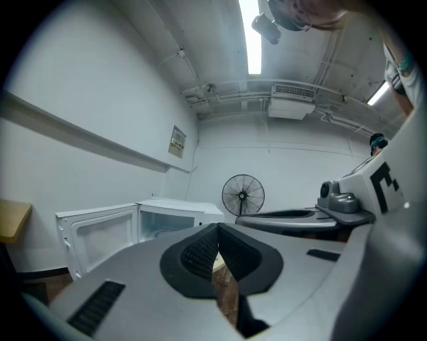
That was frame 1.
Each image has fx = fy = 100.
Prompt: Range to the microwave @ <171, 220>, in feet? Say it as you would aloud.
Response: Two feet

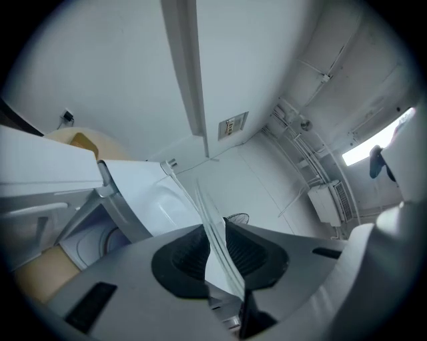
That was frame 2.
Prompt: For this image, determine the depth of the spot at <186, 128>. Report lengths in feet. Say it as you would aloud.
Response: Four feet

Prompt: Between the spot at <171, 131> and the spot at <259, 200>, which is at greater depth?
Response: The spot at <259, 200>

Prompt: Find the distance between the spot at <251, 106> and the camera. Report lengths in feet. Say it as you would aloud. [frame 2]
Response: Four feet

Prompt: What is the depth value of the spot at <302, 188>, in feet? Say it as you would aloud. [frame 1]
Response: Six feet

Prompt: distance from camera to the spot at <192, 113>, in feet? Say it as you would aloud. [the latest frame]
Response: Four feet

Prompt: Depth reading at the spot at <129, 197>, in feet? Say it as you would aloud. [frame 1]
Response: Four feet

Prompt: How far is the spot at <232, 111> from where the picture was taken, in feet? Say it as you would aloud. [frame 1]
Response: Eight feet

